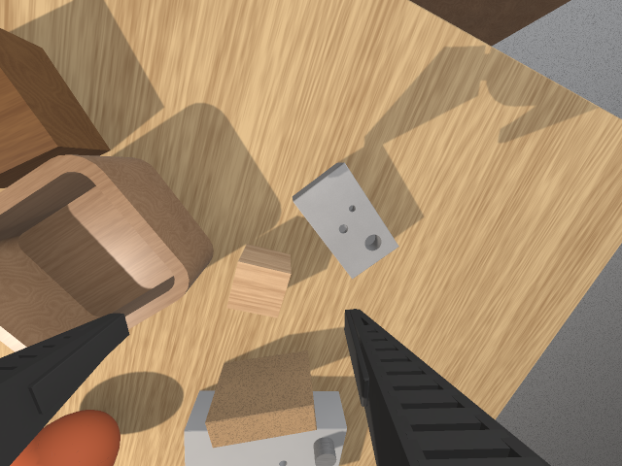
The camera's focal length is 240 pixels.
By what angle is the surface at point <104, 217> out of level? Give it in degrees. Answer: Approximately 0°
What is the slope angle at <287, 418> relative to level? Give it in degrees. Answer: Approximately 0°
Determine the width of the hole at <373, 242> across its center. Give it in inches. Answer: Approximately 0.5 inches
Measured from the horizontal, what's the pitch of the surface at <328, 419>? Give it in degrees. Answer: Approximately 90°
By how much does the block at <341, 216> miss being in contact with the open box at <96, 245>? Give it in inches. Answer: Approximately 3.2 inches
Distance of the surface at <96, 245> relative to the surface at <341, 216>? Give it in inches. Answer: Approximately 7.7 inches
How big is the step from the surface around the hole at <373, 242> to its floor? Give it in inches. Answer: Approximately 0.5 inches
